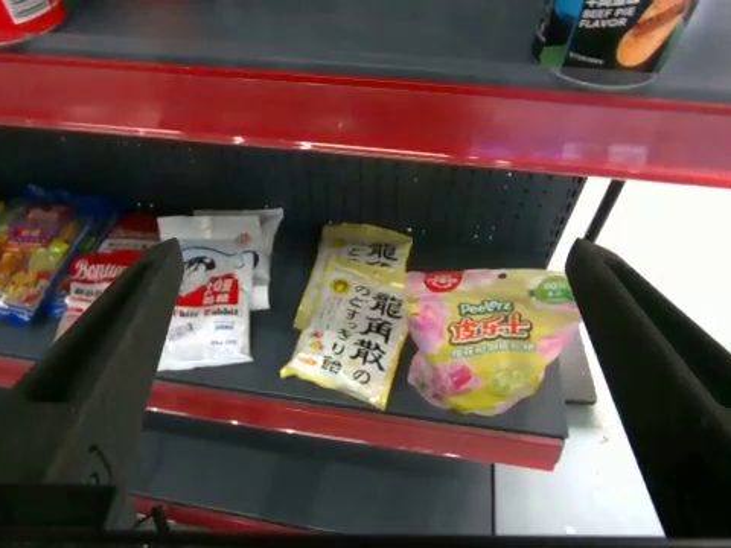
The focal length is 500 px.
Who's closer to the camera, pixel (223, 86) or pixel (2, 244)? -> Pixel (223, 86)
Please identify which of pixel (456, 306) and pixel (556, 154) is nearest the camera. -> Pixel (556, 154)
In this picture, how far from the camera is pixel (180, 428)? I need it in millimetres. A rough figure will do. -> 980 millimeters
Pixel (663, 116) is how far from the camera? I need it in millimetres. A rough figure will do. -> 252 millimeters
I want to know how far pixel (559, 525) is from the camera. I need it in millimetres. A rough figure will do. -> 1023 millimeters
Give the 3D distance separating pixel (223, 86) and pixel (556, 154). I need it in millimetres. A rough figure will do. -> 179 millimeters
